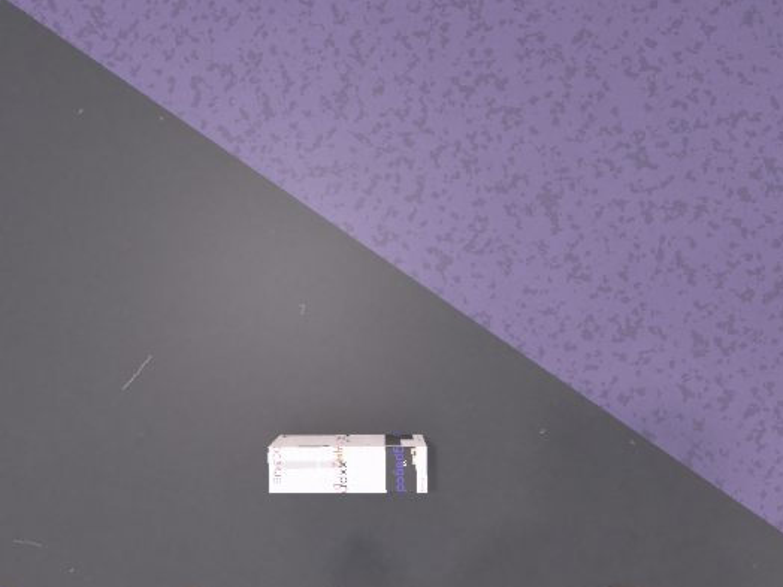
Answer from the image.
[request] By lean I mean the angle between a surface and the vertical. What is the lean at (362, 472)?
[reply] Around 90 deg.
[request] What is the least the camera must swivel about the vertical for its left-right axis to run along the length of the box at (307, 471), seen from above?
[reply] Around 1 deg.
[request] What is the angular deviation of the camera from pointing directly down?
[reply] Around 4 deg.
